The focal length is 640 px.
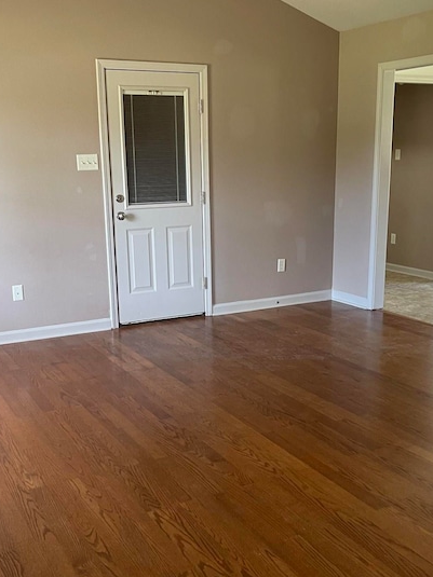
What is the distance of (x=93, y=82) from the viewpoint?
200 inches

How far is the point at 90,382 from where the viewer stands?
13.6 feet

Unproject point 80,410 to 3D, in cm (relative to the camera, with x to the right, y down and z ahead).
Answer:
(-79, 71, 366)

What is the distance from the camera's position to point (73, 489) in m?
2.76

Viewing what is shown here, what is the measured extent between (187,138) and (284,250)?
143cm

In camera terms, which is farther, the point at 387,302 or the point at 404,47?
the point at 387,302

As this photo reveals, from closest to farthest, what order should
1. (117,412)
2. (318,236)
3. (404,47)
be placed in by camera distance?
(117,412)
(404,47)
(318,236)

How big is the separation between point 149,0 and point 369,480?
4147 millimetres

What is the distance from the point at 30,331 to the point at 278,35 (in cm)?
334

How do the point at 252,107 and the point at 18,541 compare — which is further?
the point at 252,107

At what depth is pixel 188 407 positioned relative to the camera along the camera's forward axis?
366 cm

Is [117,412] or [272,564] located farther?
[117,412]

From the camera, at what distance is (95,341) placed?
5095 mm

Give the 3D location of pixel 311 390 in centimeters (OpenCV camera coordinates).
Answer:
(59, 64, 391)

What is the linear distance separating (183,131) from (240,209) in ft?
2.84

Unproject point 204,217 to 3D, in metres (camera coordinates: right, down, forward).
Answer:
(-0.10, -0.63, 5.69)

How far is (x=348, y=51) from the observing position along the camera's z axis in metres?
6.01

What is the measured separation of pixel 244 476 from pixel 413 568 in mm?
895

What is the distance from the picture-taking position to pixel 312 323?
5575 mm

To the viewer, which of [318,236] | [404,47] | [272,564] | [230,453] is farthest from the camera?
[318,236]

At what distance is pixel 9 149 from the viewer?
15.9ft

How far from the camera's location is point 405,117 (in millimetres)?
7795

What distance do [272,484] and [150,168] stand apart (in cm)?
336
